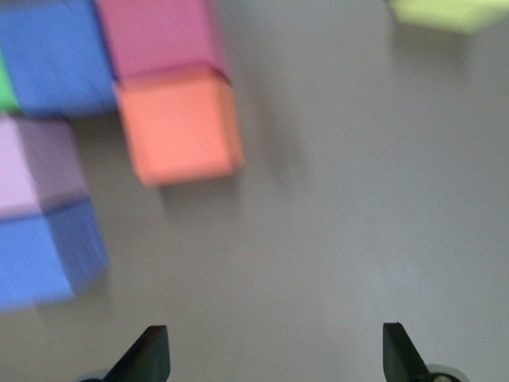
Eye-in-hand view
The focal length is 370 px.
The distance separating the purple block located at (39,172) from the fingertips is 8 in.
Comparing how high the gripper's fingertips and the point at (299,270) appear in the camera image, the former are lower.
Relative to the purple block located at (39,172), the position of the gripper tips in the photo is lower.
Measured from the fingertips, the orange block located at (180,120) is 5 in away.
